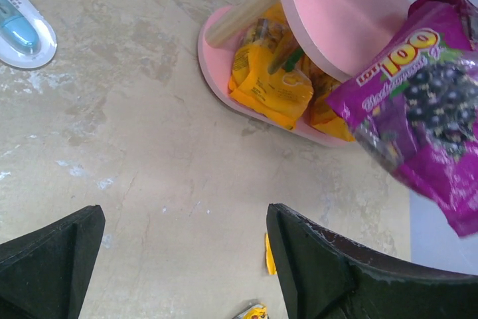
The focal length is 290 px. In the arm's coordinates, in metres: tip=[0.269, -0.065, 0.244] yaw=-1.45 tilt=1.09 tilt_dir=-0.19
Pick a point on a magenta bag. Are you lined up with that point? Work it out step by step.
Magenta bag: at (406, 104)
Going straight down, the gripper lands at: (95, 211)
Error right in the picture ≈ 0.199 m
Error up in the picture ≈ 0.090 m
Picture right, in the arm's axes = (cos(yaw), sin(yaw)) = (cos(-1.45), sin(-1.45)) = (0.121, -0.993)
Picture up, in the arm's axes = (-sin(yaw), cos(yaw)) = (0.993, 0.121)
Move = error right * picture right + error up * picture up = 0.199 * (0.121, -0.993) + 0.090 * (0.993, 0.121) = (0.113, -0.187) m
New position = tip + move = (0.269, -0.065) + (0.113, -0.187) = (0.382, -0.252) m
Distance to move = sqrt(0.113^2 + (-0.187)^2) = 0.218 m
Lined up (within 0.02 m)? 0.218 >= 0.02, so no
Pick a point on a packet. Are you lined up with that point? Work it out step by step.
Packet: at (269, 86)
Going straight down, the gripper lands at: (95, 211)
Error right in the picture ≈ 0.222 m
Error up in the picture ≈ 0.185 m
Picture right, in the arm's axes = (cos(yaw), sin(yaw)) = (cos(-1.45), sin(-1.45)) = (0.121, -0.993)
Picture up, in the arm's axes = (-sin(yaw), cos(yaw)) = (0.993, 0.121)
Move = error right * picture right + error up * picture up = 0.222 * (0.121, -0.993) + 0.185 * (0.993, 0.121) = (0.211, -0.198) m
New position = tip + move = (0.269, -0.065) + (0.211, -0.198) = (0.480, -0.263) m
Distance to move = sqrt(0.211^2 + (-0.198)^2) = 0.289 m
Lined up (within 0.02 m)? 0.289 >= 0.02, so no
